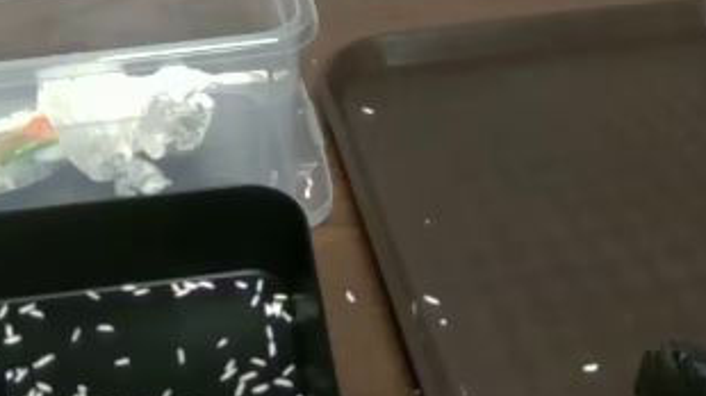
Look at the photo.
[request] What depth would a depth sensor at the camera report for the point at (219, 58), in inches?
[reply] approximately 10.8 inches
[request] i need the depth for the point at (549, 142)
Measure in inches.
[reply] approximately 15.2 inches
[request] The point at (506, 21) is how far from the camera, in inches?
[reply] approximately 17.9 inches
